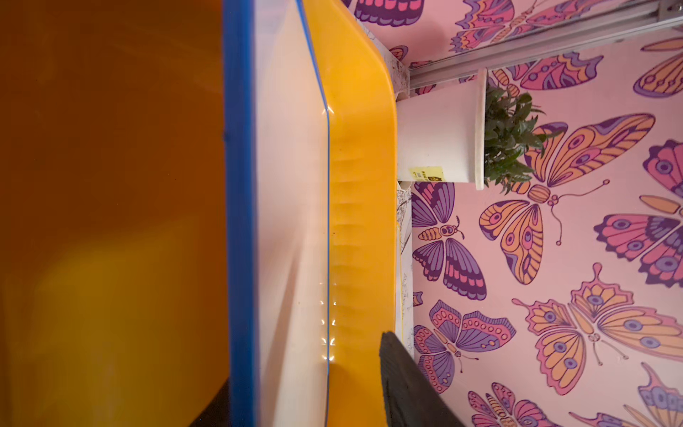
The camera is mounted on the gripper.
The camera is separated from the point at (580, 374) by 18.8 inches.
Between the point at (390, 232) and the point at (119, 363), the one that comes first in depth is the point at (119, 363).
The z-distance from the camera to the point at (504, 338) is 21.3 inches.
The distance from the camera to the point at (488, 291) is 21.5 inches.
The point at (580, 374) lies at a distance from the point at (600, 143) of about 16.6 inches.
